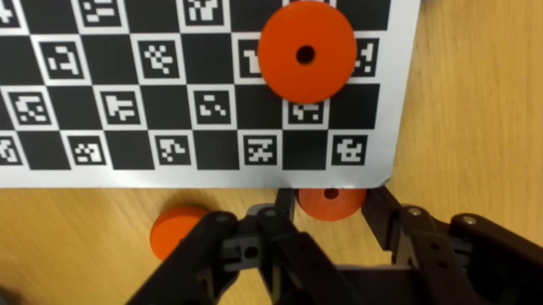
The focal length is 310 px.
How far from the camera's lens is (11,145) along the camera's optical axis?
0.14 metres

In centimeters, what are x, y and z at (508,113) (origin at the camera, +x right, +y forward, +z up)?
(11.9, 15.7, 2.1)

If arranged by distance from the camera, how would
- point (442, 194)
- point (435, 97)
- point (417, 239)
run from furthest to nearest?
point (442, 194) > point (435, 97) > point (417, 239)

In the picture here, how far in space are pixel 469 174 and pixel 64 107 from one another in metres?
0.20

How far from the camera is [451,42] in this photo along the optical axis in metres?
0.14

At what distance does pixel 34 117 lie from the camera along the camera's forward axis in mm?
139

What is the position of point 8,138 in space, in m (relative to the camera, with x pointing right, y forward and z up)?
(-0.121, 0.143, 0.007)

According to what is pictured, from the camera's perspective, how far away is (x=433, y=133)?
16.0 cm

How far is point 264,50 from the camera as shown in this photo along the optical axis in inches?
4.52

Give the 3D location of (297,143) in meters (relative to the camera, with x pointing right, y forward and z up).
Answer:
(0.011, 0.140, 0.005)

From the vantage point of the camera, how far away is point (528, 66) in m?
0.15

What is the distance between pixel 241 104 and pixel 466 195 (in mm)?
138

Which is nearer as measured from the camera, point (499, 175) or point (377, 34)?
point (377, 34)

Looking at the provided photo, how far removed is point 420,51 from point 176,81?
0.11 m

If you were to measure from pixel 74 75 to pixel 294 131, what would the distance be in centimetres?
9.6

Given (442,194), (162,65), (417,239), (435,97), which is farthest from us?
(442,194)

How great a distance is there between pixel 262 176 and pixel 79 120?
0.09 meters

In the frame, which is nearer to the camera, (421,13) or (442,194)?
(421,13)

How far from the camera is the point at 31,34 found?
12.5 cm

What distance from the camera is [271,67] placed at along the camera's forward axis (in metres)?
0.12

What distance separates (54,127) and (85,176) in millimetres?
26

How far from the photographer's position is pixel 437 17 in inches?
5.43

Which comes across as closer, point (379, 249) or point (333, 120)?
point (333, 120)
